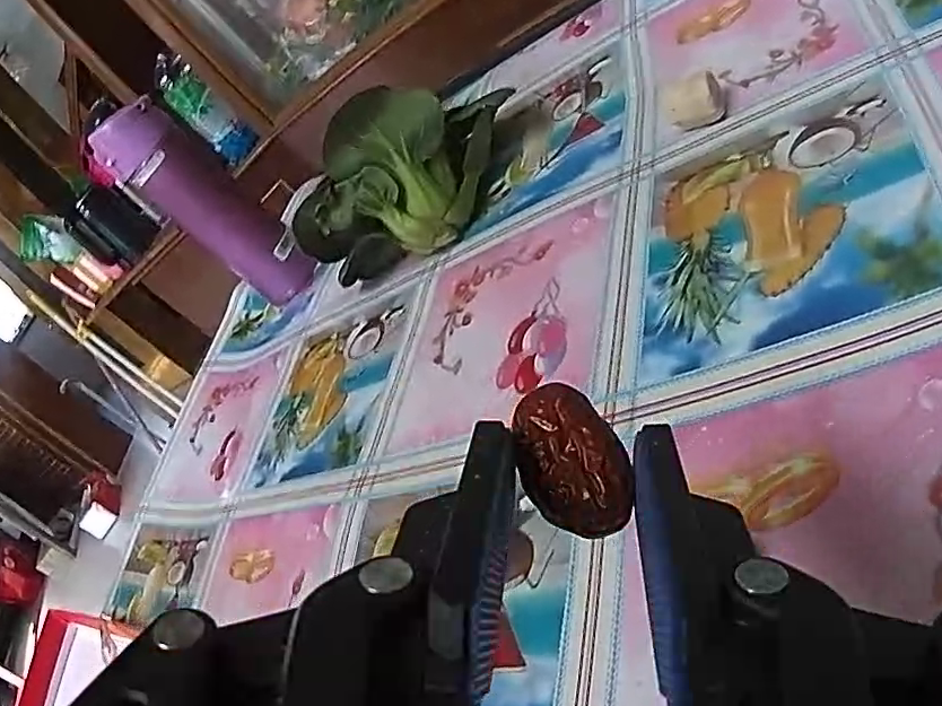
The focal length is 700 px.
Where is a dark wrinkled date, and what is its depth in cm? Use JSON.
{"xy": [570, 459], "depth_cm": 11.4}
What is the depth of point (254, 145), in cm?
146.2
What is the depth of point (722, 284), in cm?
26.1
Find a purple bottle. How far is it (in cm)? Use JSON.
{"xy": [182, 179], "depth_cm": 49.3}
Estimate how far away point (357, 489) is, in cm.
31.6
